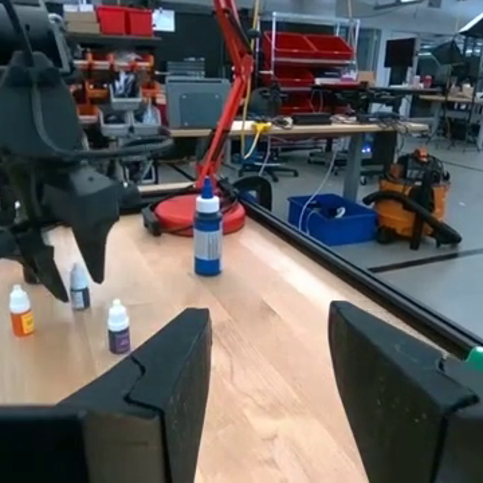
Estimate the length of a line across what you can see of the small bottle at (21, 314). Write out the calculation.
Real size ≈ 5.0 cm
Opposite edges: (17, 284), (24, 336)
Size in pixels = sqrt((24 - 17)^2 + (336 - 284)^2) = 52 px
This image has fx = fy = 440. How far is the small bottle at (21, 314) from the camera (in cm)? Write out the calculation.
Depth = focal length * real size / size in pixels = 440 * 5.0 / 52 = 42.3 cm
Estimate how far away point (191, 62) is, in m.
3.91
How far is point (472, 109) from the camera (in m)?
5.07
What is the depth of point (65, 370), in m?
0.36
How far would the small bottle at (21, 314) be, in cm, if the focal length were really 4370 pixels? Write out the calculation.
Depth = focal length * real size / size in pixels = 4370 * 5.0 / 52 = 420.2 cm
